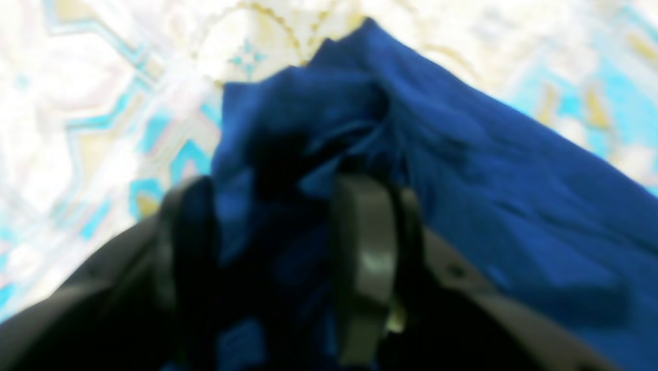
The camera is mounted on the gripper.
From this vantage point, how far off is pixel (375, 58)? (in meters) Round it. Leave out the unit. 0.14
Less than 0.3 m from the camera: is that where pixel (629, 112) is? yep
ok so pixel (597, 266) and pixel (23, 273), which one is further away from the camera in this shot pixel (23, 273)
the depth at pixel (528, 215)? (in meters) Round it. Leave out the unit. 0.14
